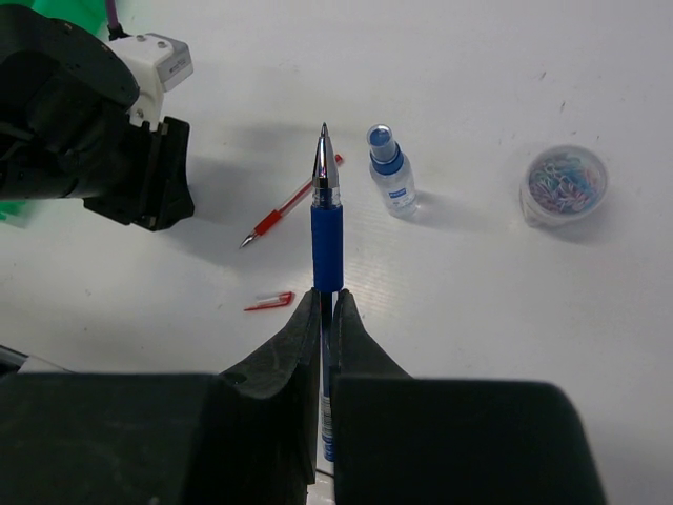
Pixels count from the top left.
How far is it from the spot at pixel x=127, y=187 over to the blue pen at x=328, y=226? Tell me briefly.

It's about 10.6 inches.

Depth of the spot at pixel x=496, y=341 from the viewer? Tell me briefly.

The spot at pixel x=496, y=341 sits about 13.6 inches away.

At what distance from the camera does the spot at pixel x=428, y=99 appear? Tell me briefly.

16.2 inches, roughly.

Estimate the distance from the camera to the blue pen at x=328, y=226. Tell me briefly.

About 5.1 inches.

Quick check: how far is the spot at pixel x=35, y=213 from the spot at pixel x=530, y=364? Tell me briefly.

22.4 inches

